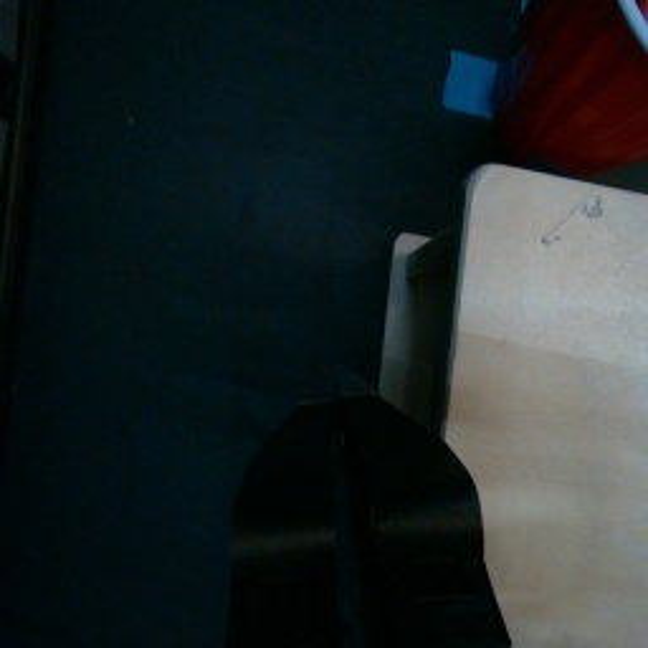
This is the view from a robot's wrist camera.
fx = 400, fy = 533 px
the spot at pixel column 386, row 525 depth estimate (cm): 7.5
distance from camera to the spot at pixel column 327, row 398 (cm): 12.1
lens-to-spot at pixel column 439, row 461 distance (cm): 8.1
the spot at pixel column 289, row 560 depth (from camera) (cm): 7.0
the spot at pixel column 302, row 563 depth estimate (cm): 7.0
